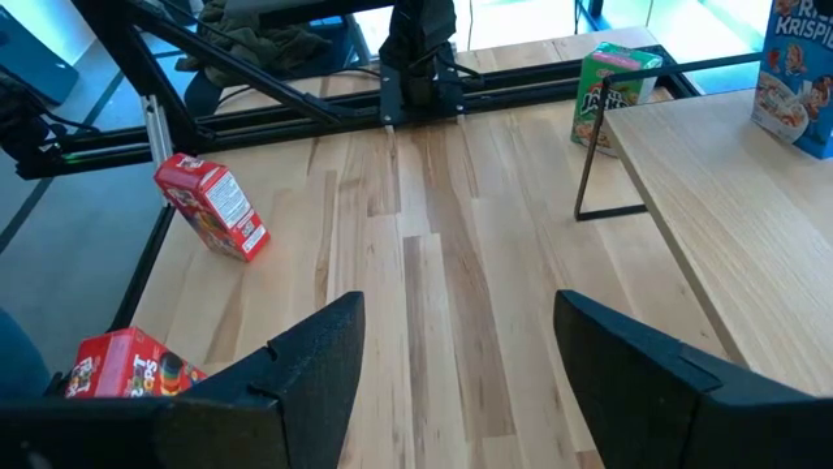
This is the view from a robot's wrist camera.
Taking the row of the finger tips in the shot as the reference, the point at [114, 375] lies below it.
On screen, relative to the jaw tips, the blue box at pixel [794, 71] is higher.
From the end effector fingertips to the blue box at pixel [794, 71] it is 14 in.
